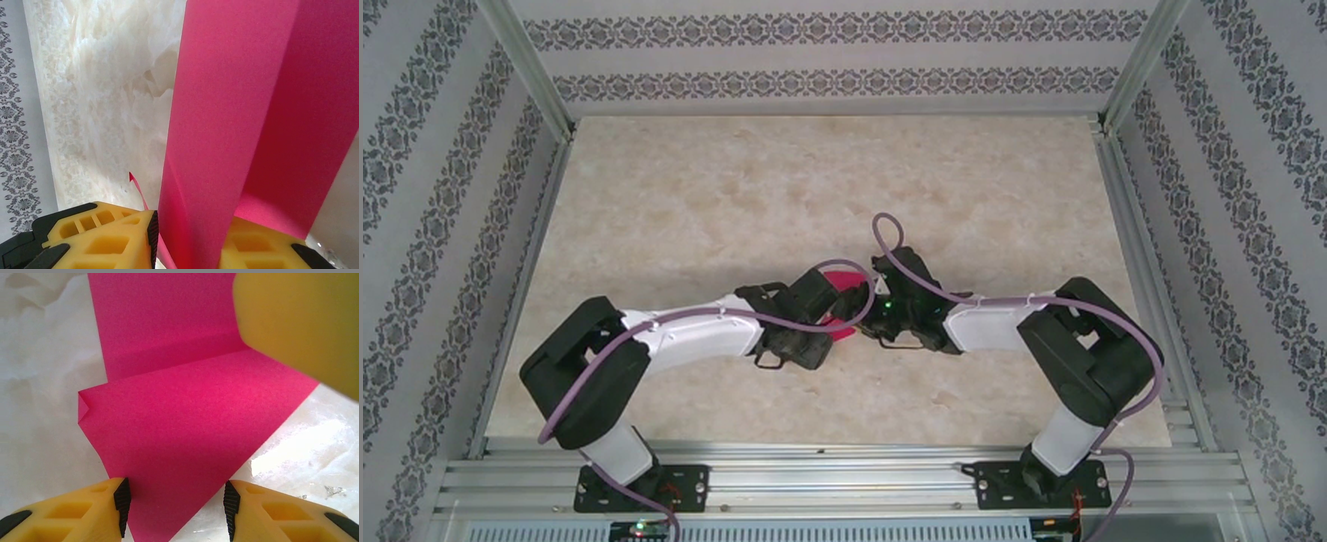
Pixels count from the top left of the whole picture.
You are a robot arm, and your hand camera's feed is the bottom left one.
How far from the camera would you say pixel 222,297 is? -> 0.096 m.
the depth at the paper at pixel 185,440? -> 0.101 m.
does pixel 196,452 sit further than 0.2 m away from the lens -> Nope.
